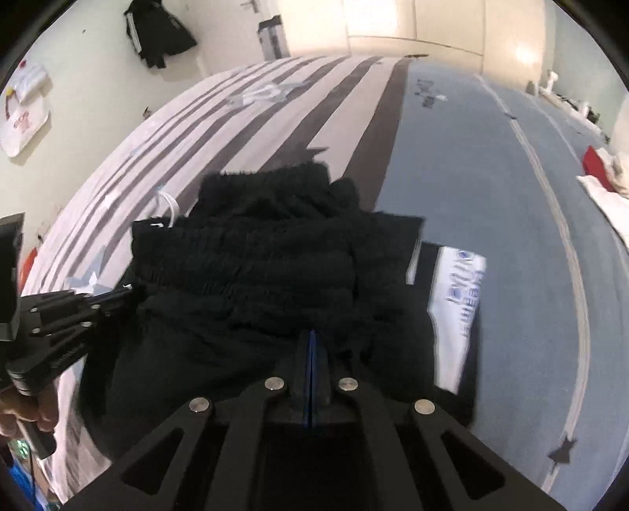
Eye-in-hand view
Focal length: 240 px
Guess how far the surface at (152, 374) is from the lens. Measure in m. 0.133m
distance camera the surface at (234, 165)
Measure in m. 0.241m
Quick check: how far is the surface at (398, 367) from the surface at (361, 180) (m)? 0.159m
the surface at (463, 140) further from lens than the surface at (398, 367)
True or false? true
